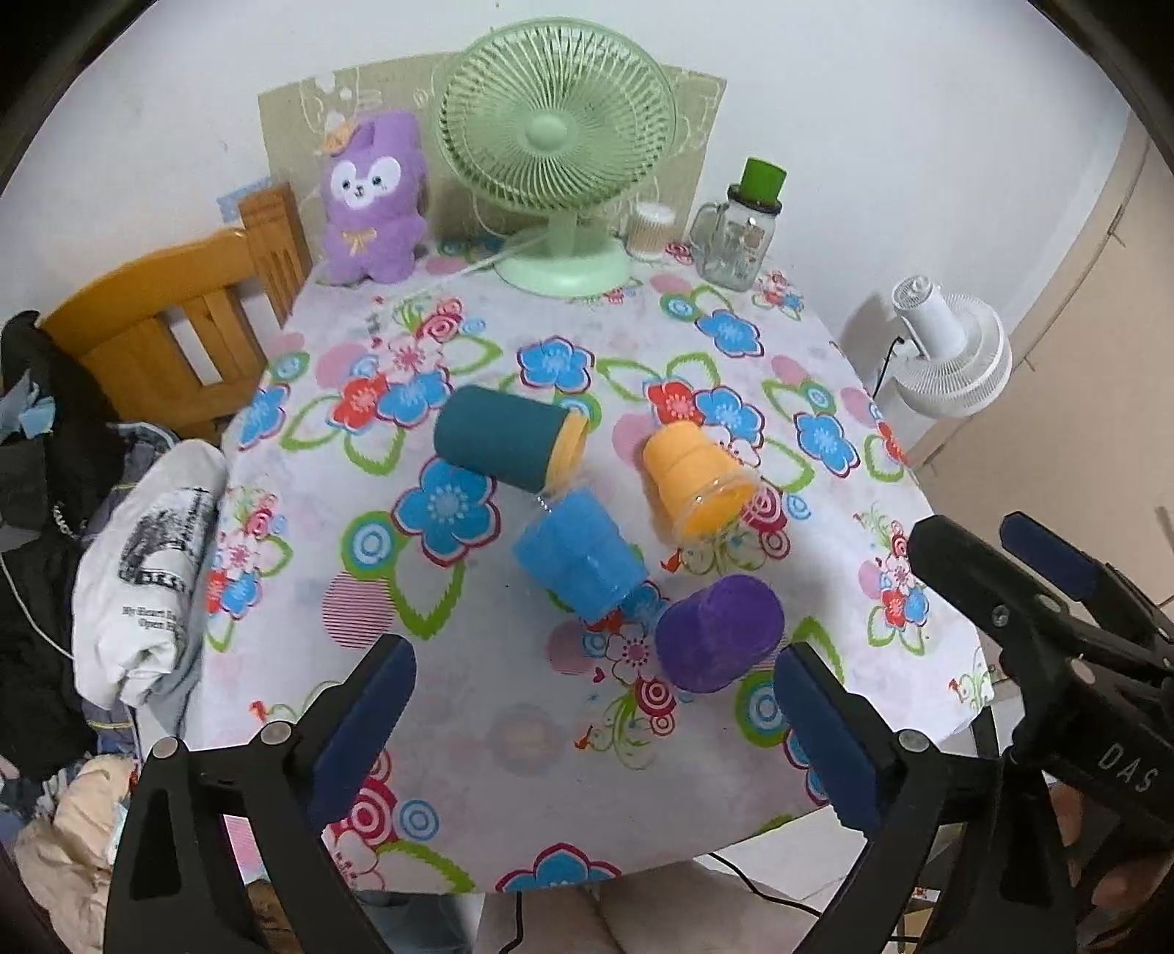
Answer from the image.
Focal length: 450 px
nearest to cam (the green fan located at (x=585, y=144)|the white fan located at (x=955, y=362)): The green fan.
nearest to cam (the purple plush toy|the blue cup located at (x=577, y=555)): The blue cup.
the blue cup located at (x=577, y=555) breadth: 0.070 meters.
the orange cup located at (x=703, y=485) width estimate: 0.060 meters.
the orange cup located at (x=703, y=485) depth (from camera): 0.294 meters.
